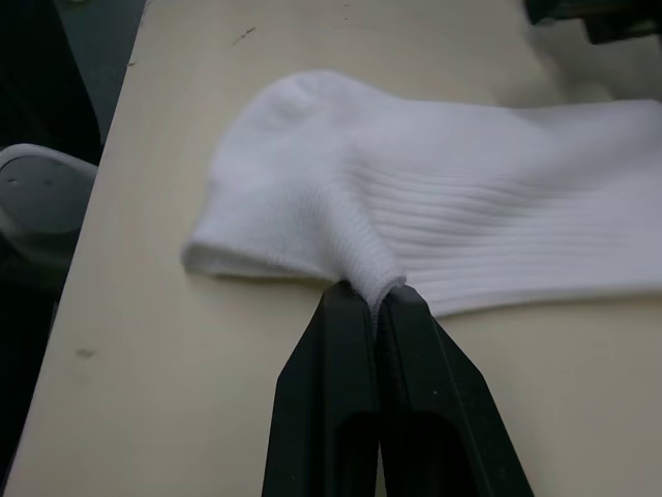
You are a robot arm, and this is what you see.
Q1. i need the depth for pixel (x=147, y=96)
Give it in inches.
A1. 6.4 in or so.

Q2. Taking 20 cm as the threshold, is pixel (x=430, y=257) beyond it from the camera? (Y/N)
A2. N.

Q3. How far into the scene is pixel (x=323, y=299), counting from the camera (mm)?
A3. Its depth is about 78 mm.

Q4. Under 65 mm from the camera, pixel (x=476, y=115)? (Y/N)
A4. N.

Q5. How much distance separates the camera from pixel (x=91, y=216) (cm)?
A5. I'd estimate 13.1 cm.

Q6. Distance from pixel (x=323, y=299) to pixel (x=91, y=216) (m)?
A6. I'd say 0.095 m.

